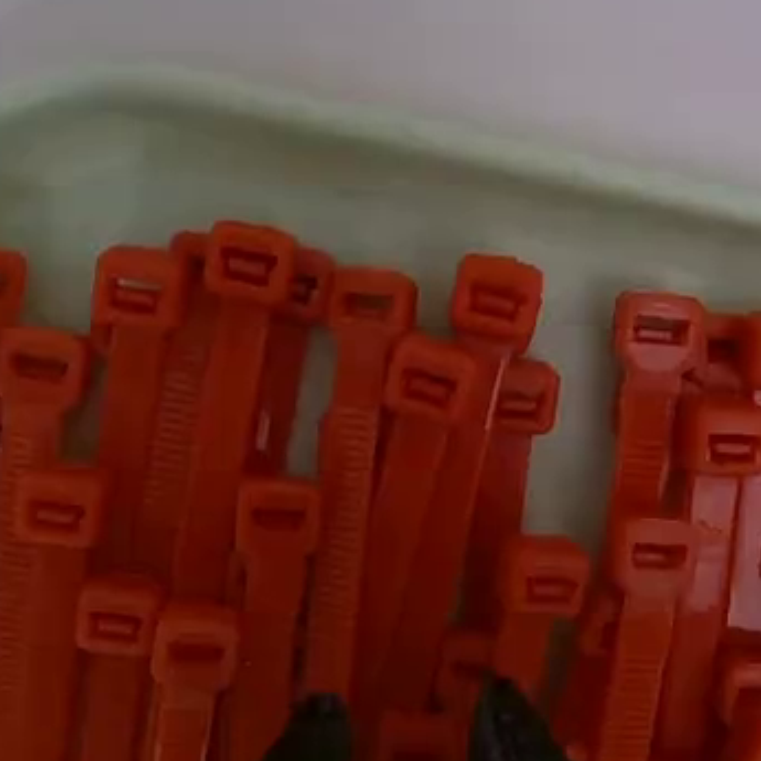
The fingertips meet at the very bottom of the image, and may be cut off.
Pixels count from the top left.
Operator: Would the gripper have to move left or right to meet the tray seen at 69,168?
Robot: left
Operator: Would the tray seen at 69,168 remain out ahead of the end effector after it moves 53 mm forward? Write 1 for yes and 0 for no.
Robot: 0
Operator: In the image seen by the wrist camera, must the arm shift upward or downward to aim at the tray seen at 69,168?
Robot: up
